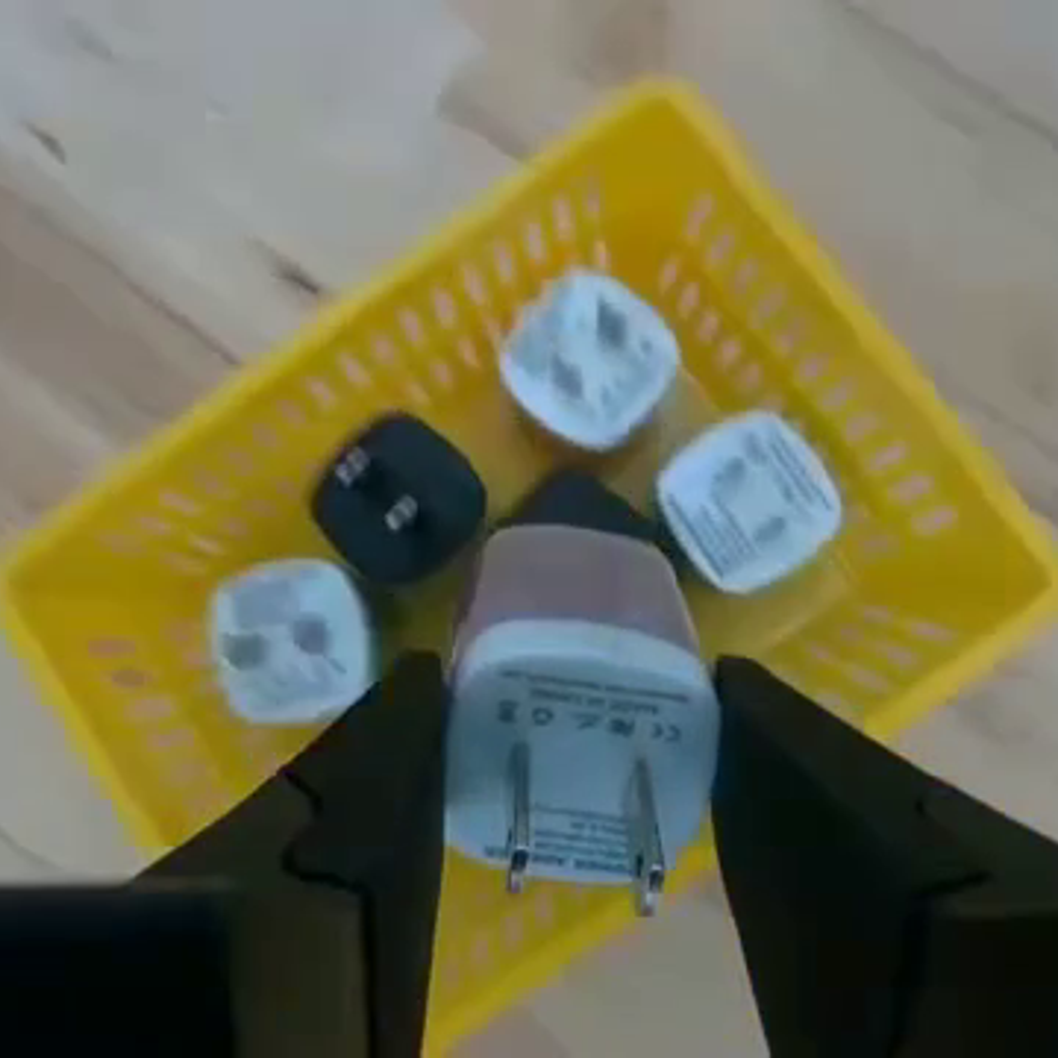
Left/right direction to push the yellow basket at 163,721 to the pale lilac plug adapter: right.
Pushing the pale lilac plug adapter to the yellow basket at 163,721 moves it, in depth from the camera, farther
